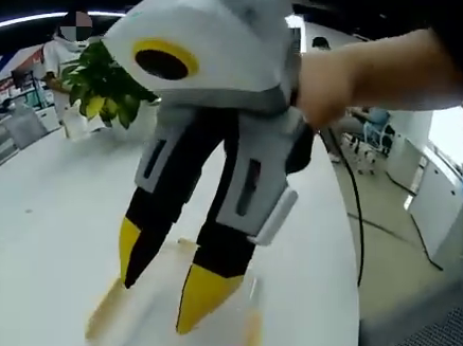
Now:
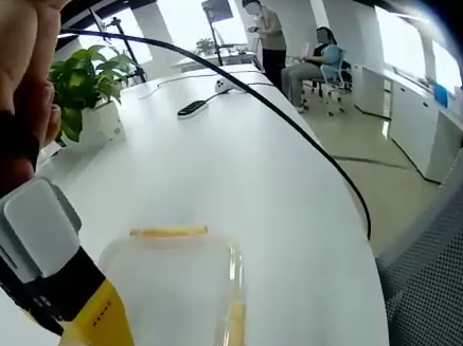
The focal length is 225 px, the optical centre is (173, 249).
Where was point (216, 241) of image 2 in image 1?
hidden
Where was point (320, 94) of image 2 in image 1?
[356, 150]
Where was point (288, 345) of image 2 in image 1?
out of view
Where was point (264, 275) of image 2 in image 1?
[272, 307]
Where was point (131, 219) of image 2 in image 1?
hidden
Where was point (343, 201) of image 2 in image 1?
[351, 264]
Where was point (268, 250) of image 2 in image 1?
[280, 287]
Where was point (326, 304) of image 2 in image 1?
[315, 345]
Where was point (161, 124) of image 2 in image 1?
hidden
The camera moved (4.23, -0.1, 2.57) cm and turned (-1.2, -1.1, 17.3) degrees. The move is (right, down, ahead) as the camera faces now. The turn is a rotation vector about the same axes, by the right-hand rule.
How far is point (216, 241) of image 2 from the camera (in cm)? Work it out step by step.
In image 1: hidden, so can't triangulate
Depth ≈ 24.5 cm
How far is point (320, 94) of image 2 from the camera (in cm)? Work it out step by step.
In image 1: (356, 150)
Lens distortion: too large to triangulate
Depth ≈ 209.8 cm
